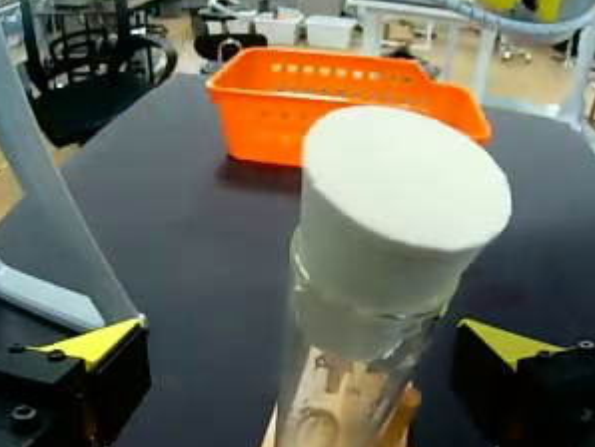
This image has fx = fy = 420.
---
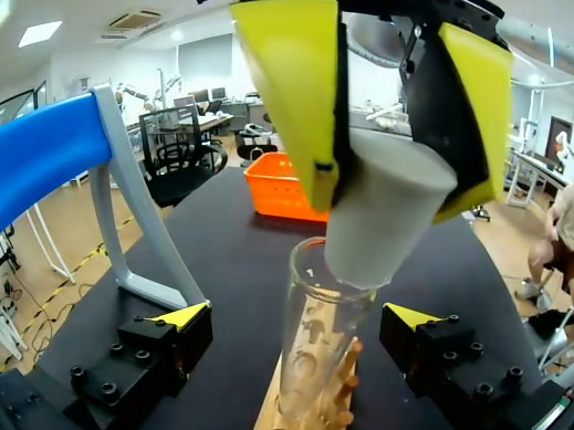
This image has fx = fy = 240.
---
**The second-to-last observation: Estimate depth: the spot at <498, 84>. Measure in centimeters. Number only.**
291.1

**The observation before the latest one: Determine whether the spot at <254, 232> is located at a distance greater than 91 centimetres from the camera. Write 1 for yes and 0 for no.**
0

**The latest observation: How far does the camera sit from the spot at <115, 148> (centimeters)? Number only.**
15.9

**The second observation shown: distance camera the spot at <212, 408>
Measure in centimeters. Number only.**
16.1

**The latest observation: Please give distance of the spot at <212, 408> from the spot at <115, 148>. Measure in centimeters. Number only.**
25.7

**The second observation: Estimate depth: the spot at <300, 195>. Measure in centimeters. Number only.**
41.7

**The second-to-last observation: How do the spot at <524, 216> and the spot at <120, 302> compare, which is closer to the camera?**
spot at <120, 302>

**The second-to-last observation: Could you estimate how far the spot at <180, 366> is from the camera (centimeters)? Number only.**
26.4

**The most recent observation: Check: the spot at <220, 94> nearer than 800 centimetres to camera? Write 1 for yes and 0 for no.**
1

